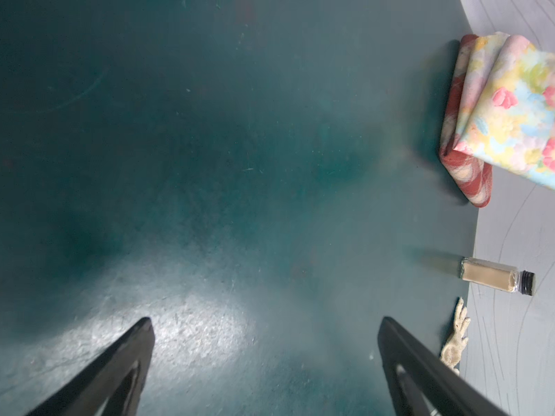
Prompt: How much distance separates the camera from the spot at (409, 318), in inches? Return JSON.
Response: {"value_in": 14.5}

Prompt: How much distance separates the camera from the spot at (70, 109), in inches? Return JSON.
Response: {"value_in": 4.0}

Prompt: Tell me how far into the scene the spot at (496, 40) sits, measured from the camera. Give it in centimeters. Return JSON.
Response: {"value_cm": 36.4}

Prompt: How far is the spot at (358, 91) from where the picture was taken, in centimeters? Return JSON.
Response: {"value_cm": 23.8}

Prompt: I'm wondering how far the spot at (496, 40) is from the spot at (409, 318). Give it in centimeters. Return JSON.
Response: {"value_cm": 41.5}

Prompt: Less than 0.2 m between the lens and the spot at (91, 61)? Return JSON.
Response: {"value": true}

